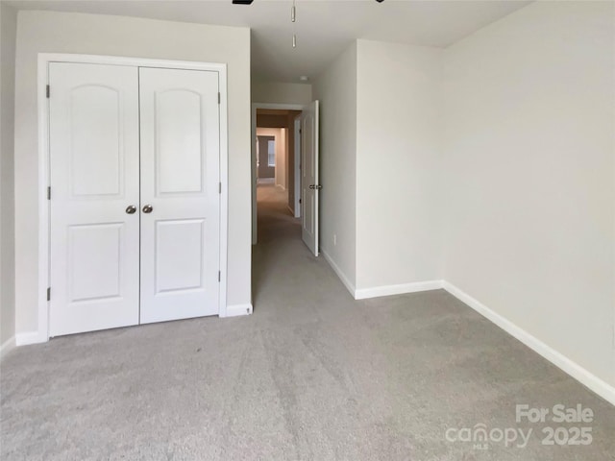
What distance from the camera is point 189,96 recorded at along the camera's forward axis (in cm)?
274

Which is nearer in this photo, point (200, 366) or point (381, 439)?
point (381, 439)

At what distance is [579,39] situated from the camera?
208cm

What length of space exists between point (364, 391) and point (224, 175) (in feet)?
6.39

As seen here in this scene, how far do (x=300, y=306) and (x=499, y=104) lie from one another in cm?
241

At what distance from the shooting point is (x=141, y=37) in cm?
262

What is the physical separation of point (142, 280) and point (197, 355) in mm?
844

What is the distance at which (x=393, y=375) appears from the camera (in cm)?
218

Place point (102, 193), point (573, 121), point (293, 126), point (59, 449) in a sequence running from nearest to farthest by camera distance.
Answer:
point (59, 449) → point (573, 121) → point (102, 193) → point (293, 126)

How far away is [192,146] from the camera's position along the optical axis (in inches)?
110

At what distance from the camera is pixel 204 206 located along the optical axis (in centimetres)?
288

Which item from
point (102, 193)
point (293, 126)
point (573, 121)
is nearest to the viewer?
point (573, 121)

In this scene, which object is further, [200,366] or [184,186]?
[184,186]

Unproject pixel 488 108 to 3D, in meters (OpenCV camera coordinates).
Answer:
(1.52, -1.03, 2.87)

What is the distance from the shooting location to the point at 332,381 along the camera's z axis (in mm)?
2104

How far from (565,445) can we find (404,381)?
31.5 inches

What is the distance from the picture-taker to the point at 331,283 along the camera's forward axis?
3834 mm

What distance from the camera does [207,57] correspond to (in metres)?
2.75

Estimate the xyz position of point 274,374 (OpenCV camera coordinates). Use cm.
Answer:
(-21, 92, 218)

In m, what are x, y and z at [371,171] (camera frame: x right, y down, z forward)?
(0.62, -0.57, 3.32)

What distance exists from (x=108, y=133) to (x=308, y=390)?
7.72 feet

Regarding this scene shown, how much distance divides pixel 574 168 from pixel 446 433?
1772 mm

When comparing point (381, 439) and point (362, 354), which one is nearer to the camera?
point (381, 439)
